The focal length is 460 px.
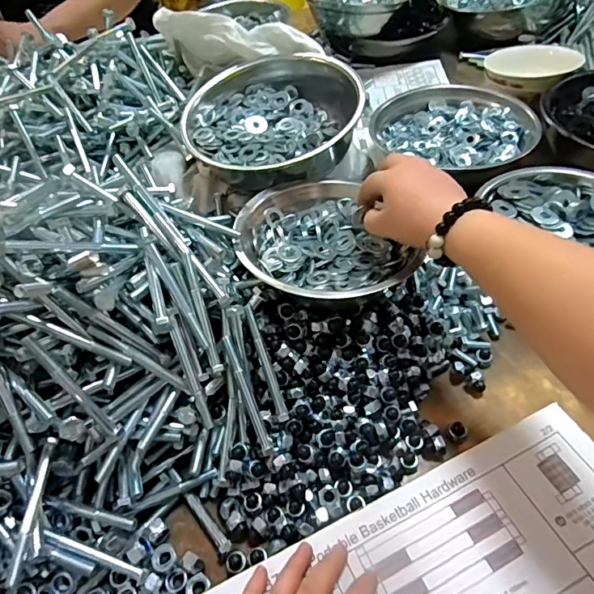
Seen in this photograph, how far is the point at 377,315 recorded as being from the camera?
1.496 feet

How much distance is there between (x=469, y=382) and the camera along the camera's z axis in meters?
0.44

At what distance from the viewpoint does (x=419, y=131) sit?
2.272 ft

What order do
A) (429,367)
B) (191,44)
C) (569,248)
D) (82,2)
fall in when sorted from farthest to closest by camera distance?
(82,2) → (191,44) → (429,367) → (569,248)

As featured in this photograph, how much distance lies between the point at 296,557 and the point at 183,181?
440mm

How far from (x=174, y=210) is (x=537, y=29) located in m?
0.86

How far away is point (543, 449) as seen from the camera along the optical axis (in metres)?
0.38

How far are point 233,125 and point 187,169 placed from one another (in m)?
0.09

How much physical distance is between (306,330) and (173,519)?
19.7 centimetres

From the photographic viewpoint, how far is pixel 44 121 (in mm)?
614

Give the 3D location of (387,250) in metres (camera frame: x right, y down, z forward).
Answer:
(0.088, -0.045, 0.449)

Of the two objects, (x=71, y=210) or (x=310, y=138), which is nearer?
(x=71, y=210)

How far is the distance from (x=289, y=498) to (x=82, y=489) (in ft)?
0.58

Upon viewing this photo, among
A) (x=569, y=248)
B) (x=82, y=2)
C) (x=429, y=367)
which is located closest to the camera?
(x=569, y=248)

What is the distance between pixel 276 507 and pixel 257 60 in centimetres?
53.6

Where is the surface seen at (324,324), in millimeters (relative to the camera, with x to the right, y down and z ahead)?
(25, 25, 420)

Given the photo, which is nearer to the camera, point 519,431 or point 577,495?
point 577,495

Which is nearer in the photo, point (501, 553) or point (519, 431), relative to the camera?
point (501, 553)

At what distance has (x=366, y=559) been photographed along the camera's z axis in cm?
34.6

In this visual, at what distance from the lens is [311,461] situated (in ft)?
1.28

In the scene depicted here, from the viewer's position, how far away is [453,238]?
1.103 ft

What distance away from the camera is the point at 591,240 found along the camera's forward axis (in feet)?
1.59

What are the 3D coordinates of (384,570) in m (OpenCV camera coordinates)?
(0.065, 0.201, 0.340)
